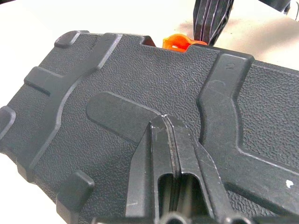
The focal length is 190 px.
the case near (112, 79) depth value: 0.147 metres
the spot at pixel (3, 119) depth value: 0.163 metres
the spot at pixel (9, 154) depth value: 0.150 metres
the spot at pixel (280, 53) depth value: 0.147 metres
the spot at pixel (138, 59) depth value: 0.147 metres
